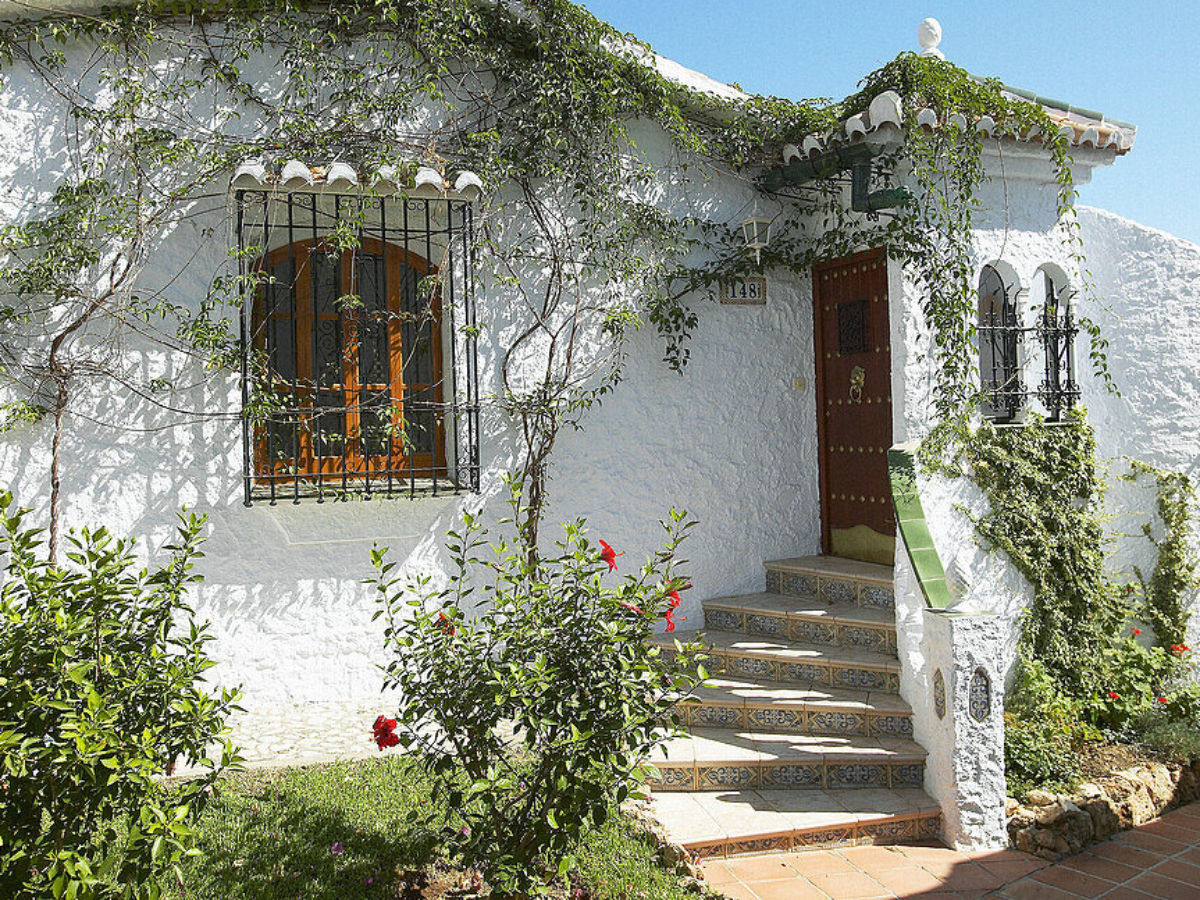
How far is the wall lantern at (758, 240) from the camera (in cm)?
733.2
